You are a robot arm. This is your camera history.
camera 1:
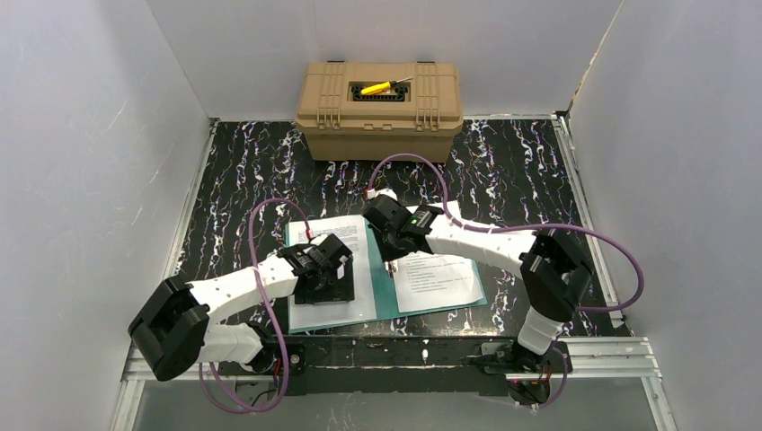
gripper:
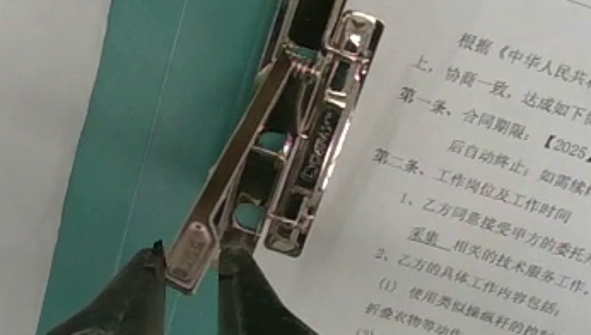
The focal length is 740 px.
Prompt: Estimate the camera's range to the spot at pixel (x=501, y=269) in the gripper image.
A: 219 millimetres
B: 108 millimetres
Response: A: 219 millimetres

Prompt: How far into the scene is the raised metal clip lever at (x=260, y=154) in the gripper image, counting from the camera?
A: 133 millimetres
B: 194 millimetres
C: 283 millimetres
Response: B: 194 millimetres

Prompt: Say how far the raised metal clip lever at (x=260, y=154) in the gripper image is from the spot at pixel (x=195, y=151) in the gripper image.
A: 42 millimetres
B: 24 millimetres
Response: B: 24 millimetres

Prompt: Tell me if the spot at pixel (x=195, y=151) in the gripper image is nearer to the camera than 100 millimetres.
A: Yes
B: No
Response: B: No

